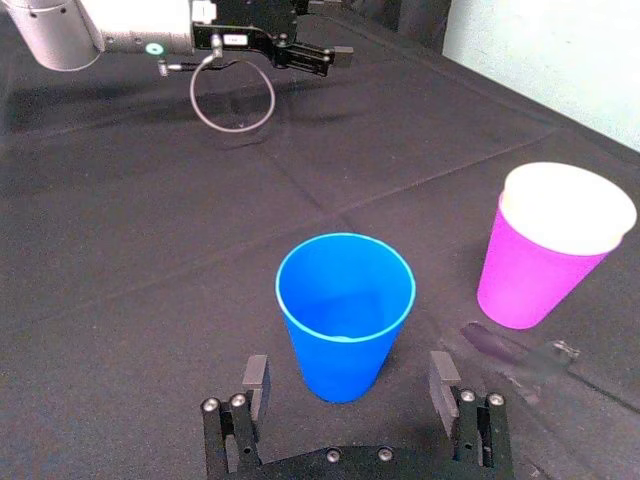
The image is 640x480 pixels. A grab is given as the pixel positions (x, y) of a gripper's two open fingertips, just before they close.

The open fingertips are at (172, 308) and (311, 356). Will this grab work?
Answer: No

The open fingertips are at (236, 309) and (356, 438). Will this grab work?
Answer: No

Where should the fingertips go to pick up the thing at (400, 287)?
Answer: [[259, 310], [427, 325]]

